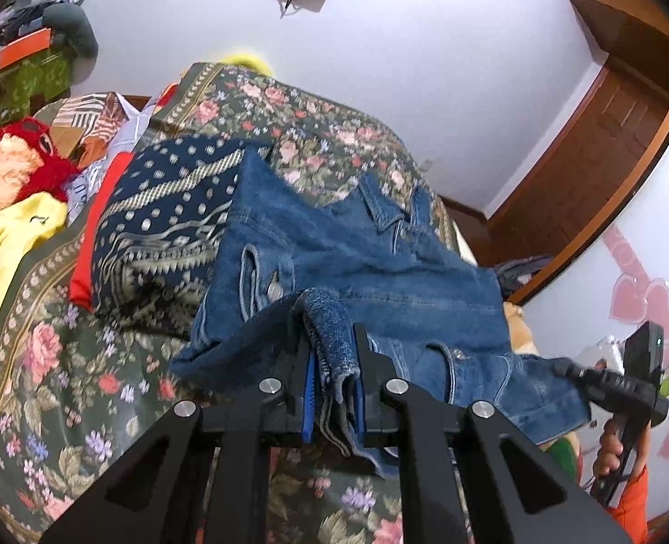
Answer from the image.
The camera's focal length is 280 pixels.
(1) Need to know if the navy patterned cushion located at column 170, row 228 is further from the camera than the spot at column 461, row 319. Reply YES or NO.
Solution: NO
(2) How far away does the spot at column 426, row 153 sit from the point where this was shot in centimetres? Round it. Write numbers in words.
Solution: one hundred sixty-four centimetres
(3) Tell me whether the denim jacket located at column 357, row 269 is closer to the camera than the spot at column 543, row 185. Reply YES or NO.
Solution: YES
